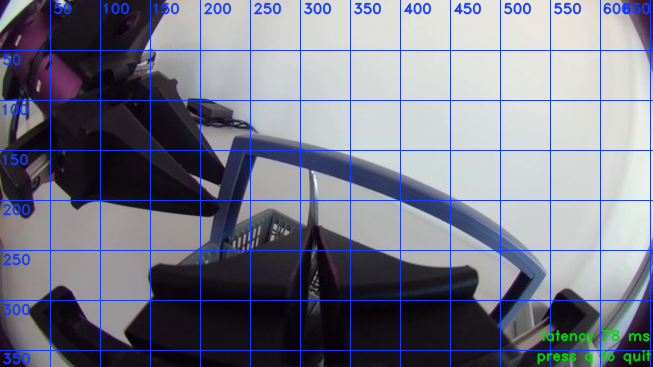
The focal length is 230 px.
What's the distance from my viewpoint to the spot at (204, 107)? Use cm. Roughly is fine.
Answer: 87 centimeters
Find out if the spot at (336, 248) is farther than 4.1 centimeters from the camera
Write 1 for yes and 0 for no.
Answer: 1
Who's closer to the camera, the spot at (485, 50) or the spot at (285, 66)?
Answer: the spot at (485, 50)
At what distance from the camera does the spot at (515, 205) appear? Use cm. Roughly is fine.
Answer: 47 centimeters
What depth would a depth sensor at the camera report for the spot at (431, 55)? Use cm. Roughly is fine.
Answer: 55 centimeters
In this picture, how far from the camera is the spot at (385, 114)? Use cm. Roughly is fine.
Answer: 65 centimeters
